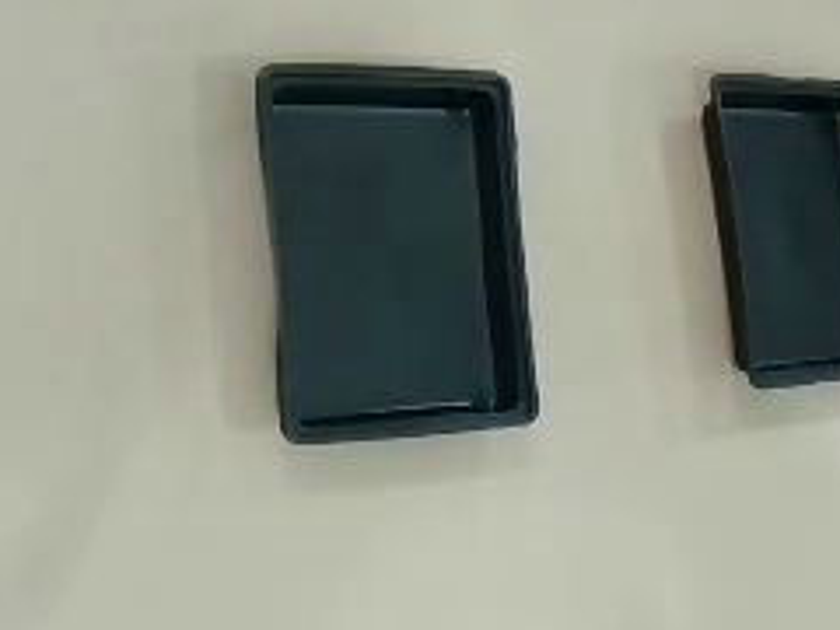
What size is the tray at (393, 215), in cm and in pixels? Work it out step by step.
True size ≈ 19.1 cm
Opposite edges: (383, 69), (410, 436)
Size in pixels = sqrt((410 - 383)^2 + (436 - 69)^2) = 368 px
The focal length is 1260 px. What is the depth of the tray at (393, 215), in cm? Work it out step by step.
Depth = focal length * true size / size in pixels = 1260 * 19.1 / 368 = 65.4 cm
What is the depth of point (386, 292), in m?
0.651
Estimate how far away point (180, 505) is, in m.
0.600
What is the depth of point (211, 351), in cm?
60.8
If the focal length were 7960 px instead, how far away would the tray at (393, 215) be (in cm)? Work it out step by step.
Depth = focal length * true size / size in pixels = 7960 * 19.1 / 368 = 413.1 cm
